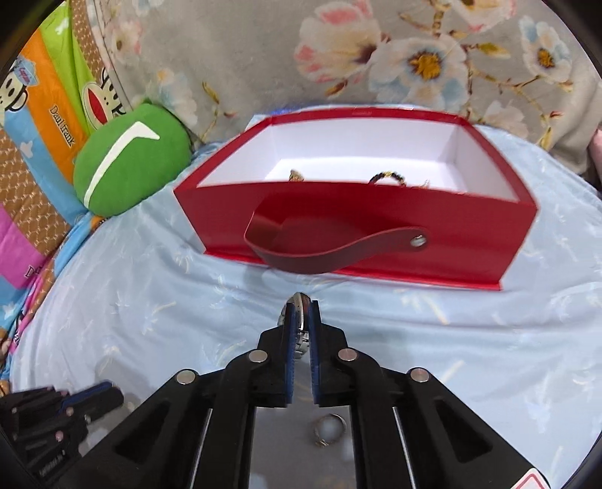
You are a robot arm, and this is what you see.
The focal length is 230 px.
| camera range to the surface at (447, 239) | 14.8 cm |
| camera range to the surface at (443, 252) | 15.7 cm |
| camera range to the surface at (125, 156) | 41.3 cm |
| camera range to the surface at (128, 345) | 18.4 cm |
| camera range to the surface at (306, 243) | 18.2 cm |
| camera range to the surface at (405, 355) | 14.2 cm |
